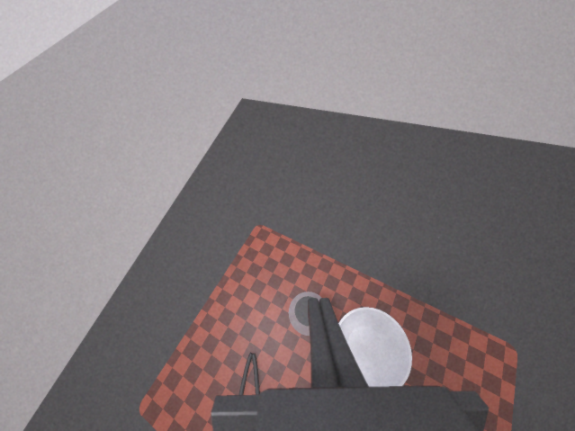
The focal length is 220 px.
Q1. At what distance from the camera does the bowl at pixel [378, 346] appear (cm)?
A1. roughly 31.6 cm

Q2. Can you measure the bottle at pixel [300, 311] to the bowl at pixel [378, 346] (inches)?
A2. roughly 6.5 in

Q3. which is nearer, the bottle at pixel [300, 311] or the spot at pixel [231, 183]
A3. the bottle at pixel [300, 311]

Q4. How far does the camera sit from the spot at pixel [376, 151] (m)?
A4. roughly 0.486 m

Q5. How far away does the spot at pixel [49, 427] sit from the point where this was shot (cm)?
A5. roughly 31.2 cm

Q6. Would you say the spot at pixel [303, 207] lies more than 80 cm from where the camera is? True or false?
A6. false

